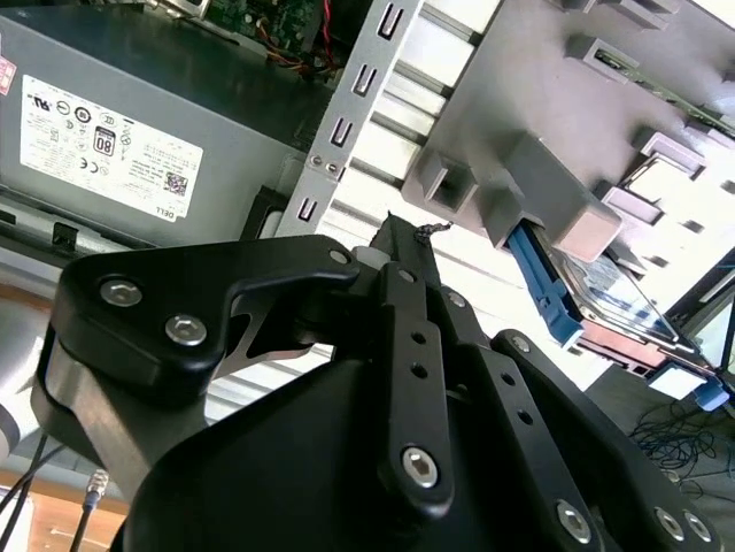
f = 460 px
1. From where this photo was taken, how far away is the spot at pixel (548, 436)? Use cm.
Depth: 8.1 centimetres.
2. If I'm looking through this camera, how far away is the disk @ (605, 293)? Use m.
About 0.289 metres.
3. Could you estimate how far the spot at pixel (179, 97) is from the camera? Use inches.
7.5 inches, roughly.
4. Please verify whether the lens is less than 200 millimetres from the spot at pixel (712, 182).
no
